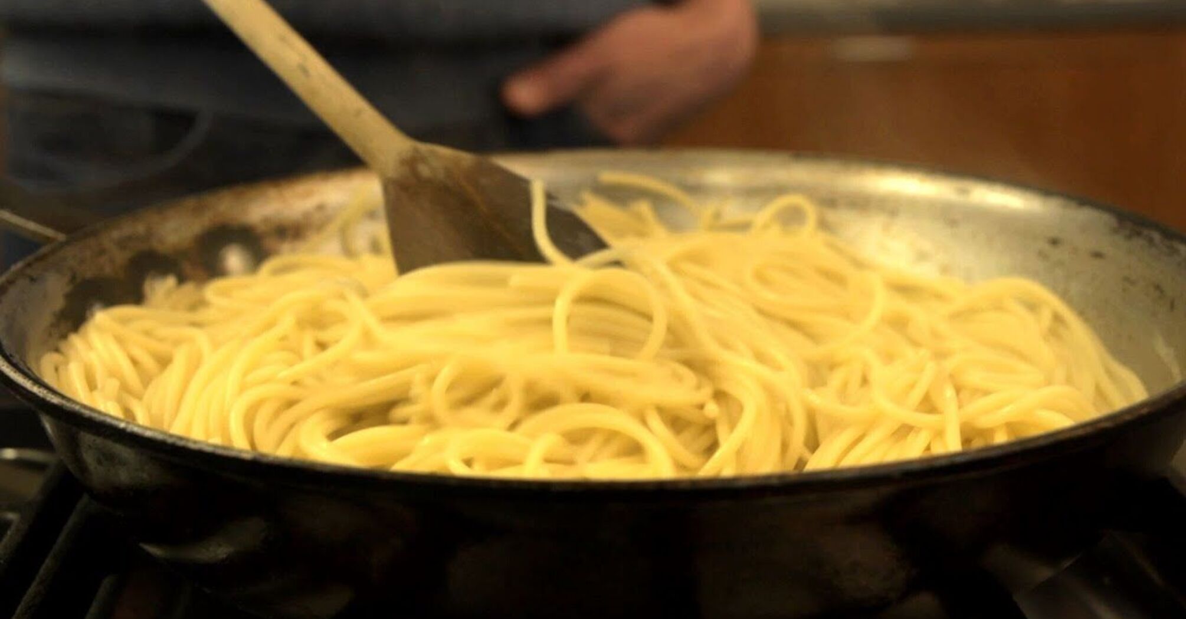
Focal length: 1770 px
Operator: Tell me which of the yellow pasta @ (603, 356) and the spot at pixel (262, 155) is more distant from the lens.
Robot: the spot at pixel (262, 155)
Operator: Tell me which of the spot at pixel (645, 425) and the spot at pixel (163, 157) is more distant from the lens.
Robot: the spot at pixel (163, 157)
Operator: Guess how far the spot at pixel (782, 398) is from the lens. Answer in cm.
Robot: ~41.7 cm
Operator: Next, the distance between the spot at pixel (262, 155) and the yellow pasta @ (603, 356). Answer in cm.
Robot: ~19.2 cm
Operator: Give an estimate of the distance between the spot at pixel (645, 425) and the spot at pixel (782, 398). Answer in cm.
Robot: ~3.4 cm
